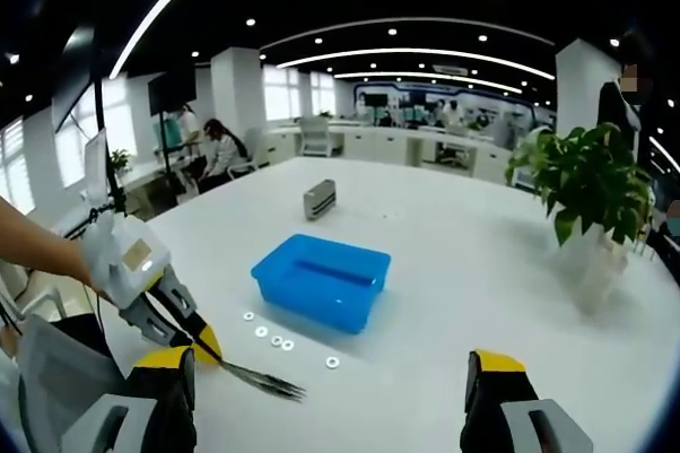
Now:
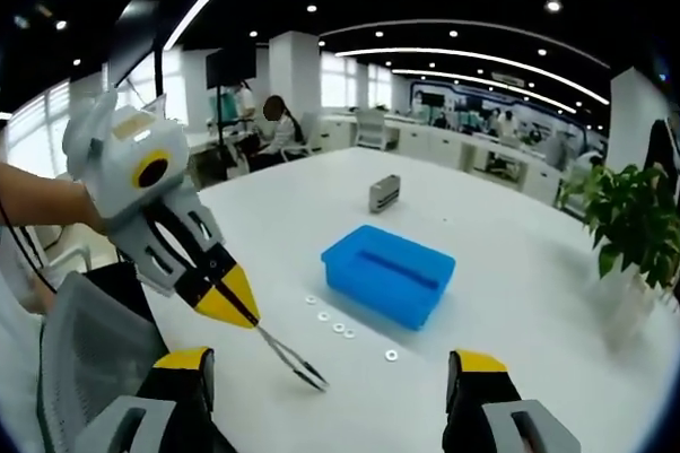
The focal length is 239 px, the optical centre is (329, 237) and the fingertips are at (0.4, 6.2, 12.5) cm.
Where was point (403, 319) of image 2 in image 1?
[342, 323]
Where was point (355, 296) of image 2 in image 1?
[290, 307]
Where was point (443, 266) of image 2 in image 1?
[378, 263]
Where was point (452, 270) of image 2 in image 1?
[387, 266]
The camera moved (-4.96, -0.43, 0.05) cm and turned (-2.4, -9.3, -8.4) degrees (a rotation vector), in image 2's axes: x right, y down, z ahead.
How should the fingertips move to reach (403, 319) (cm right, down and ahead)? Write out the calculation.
Same point in image 1: (342, 323)
Lens distortion: too large to triangulate
Depth ≈ 28.0 cm
Right of the camera ≈ 9.4 cm
Down from the camera ≈ 10.3 cm
Offset = (right, down, depth) − fingertips = (9.4, 10.3, 28.0) − (0.4, 6.2, 12.5) = (9.0, 4.1, 15.5) cm
Between the fingers? no
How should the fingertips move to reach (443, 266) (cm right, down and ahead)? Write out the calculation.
Same point in image 1: (378, 263)
Lens distortion: too large to triangulate
Depth ≈ 33.0 cm
Right of the camera ≈ 17.2 cm
Down from the camera ≈ 4.3 cm
Offset = (right, down, depth) − fingertips = (17.2, 4.3, 33.0) − (0.4, 6.2, 12.5) = (16.8, -1.9, 20.5) cm
Between the fingers? no
